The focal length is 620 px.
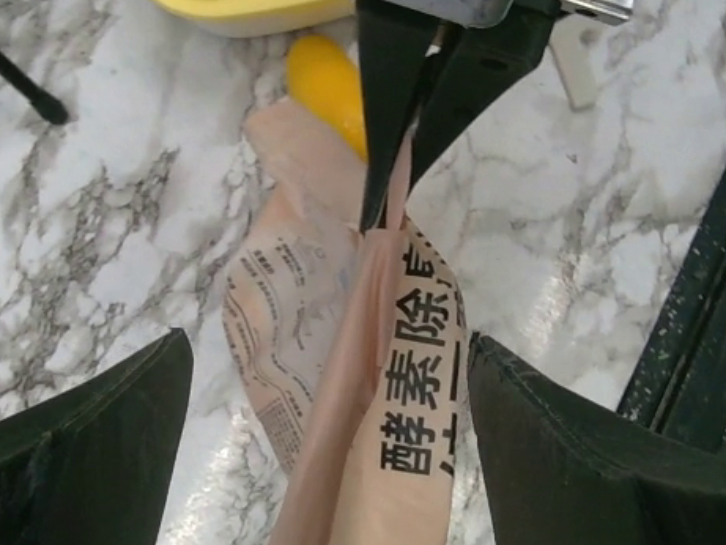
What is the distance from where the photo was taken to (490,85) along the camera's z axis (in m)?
0.183

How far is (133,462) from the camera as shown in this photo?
0.112m

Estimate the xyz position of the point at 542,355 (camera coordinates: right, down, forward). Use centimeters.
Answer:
(13.1, 6.0, 45.0)

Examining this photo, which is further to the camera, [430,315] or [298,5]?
[298,5]

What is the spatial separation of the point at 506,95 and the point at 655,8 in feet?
0.486

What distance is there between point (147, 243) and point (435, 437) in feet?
0.947

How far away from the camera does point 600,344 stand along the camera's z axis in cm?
45.4

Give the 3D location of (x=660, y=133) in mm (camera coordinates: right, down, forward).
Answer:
(233, -109, 482)

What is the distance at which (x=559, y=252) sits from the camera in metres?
0.463

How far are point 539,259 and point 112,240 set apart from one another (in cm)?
31.6

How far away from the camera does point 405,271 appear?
0.867ft

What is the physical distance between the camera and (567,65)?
0.482m

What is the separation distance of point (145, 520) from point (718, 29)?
0.561 metres

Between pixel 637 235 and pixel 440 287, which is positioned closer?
pixel 440 287

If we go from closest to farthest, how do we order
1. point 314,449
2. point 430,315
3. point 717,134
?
point 314,449 → point 430,315 → point 717,134

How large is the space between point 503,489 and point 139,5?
0.485 meters

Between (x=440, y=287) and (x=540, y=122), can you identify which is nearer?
(x=440, y=287)

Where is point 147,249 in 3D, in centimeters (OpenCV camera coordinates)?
(-15.8, -1.7, 44.9)

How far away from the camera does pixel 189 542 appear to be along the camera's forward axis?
0.418 m

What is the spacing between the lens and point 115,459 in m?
0.104

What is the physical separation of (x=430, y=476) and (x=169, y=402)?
0.459 feet

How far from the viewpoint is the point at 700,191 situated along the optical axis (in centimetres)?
47.6

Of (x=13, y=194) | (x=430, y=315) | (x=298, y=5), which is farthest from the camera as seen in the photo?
(x=13, y=194)
